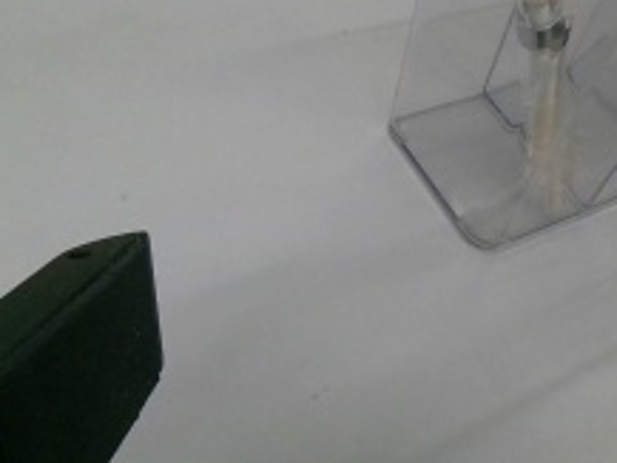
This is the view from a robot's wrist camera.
Input: Depth reading at pixel [263, 296] in millimetres? No need to be exact. Leave out the unit.
Output: 167
Input: camera to pixel [27, 441] distance pls
Measure in millimetres. No need to be exact. Leave out the unit.
Output: 67
Input: Depth estimate for pixel [607, 359], please. Measure in millimetres. No need to be exact. Leave out the unit.
Output: 161
Input: Which one is farther, camera-wise: pixel [393, 396] or pixel [481, 123]?
Output: pixel [481, 123]
Input: What distance is pixel [442, 66] from the camera at in millimetres? No need to be exact. Leave out the unit.
Output: 190
Input: depth of pixel [291, 205]
Measure in millimetres. No need to be exact. Leave out the unit.
Output: 186
Input: Could you tell me how far apart pixel [393, 396] and pixel [481, 123] really are in millimetres? No need to be exact. Leave out the unit.
Output: 104
